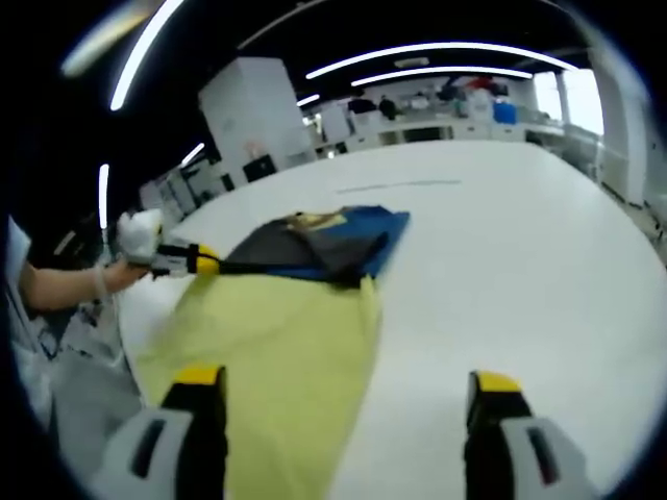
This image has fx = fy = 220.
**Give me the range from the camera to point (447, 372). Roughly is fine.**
13 cm

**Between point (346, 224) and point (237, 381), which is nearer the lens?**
point (237, 381)

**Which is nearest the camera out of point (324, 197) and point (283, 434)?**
point (283, 434)

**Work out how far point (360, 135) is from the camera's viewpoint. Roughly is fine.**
213 cm

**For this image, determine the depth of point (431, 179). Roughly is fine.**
43 cm

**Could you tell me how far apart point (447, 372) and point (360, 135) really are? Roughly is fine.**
253 cm

